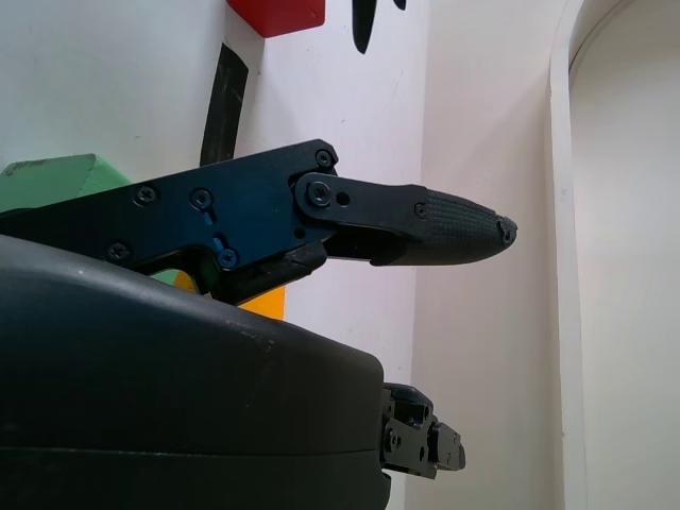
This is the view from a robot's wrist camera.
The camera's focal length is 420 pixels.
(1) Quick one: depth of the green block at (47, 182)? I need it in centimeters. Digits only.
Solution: 13.1
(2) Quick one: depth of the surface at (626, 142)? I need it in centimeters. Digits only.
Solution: 83.5
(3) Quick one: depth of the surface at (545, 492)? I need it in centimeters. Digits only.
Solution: 68.9
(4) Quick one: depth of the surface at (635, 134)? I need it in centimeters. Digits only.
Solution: 83.2
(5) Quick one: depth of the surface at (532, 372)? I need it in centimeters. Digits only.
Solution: 73.6
